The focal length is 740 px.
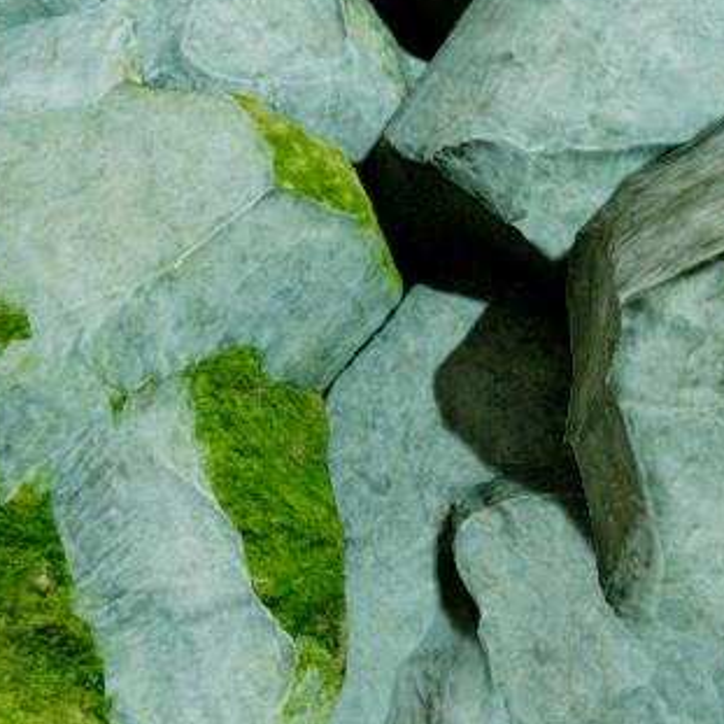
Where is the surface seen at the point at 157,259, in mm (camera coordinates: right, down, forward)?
(-891, -488, 3539)

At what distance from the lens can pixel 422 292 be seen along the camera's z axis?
4.36m

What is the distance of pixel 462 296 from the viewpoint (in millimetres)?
4096

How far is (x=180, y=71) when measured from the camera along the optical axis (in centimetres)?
408

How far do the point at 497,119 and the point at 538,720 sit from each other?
225 cm

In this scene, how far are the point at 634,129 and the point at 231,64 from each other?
7.64 feet

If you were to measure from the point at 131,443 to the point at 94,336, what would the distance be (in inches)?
20.3

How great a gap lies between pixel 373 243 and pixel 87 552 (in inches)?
76.5

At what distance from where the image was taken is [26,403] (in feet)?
12.1

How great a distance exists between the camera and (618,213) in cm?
273

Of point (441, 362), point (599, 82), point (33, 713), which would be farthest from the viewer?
point (441, 362)

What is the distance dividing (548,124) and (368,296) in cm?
159

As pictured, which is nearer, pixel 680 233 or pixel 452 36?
pixel 680 233

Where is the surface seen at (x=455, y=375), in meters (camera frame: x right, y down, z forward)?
(0.50, 0.06, 3.86)

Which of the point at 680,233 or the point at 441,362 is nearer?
the point at 680,233

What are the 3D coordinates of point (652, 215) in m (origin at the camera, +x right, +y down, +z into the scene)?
(1.01, -0.51, 2.42)

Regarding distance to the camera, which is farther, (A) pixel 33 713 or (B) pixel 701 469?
(A) pixel 33 713

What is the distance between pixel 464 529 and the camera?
10.5 feet

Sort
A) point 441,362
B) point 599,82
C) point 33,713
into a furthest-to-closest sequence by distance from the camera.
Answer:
point 441,362 → point 33,713 → point 599,82

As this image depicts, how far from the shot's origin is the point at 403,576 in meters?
3.50

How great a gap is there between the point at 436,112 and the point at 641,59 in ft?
3.40

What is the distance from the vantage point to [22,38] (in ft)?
13.9

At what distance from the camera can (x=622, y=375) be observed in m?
2.19
